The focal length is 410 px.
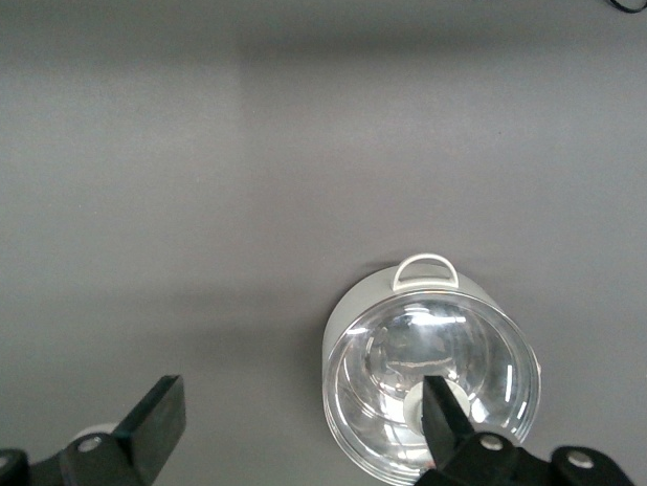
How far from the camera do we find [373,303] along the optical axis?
45.2 cm

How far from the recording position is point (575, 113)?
521 mm

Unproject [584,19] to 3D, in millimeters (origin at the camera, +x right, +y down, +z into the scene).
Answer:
(325, -278, 503)

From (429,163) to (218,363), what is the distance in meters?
0.411

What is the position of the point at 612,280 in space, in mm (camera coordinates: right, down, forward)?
(399, 51, 554)

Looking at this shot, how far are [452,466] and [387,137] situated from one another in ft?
1.571

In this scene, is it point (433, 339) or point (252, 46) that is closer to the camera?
point (252, 46)

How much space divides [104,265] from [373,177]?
1.300 feet

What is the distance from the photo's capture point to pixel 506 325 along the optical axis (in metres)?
0.445

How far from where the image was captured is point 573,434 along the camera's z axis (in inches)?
23.34

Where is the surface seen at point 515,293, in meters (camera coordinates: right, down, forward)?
(0.267, 0.071, 0.561)

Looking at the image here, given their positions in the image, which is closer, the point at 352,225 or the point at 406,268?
the point at 406,268

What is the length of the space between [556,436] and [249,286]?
1.653 ft

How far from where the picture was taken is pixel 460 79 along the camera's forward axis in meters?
0.518

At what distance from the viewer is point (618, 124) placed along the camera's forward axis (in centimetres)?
52.1

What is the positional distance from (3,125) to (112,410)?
43.2 cm

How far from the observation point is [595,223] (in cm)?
54.2

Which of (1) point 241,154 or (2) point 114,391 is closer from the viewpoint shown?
(1) point 241,154

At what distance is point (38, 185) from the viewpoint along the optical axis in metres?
0.553

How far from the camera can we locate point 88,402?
60.5 cm

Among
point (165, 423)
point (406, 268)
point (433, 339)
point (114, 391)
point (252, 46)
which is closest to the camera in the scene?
point (165, 423)

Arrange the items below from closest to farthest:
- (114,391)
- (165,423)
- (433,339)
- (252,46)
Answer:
(165,423) < (252,46) < (433,339) < (114,391)

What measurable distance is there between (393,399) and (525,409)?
16.6 cm
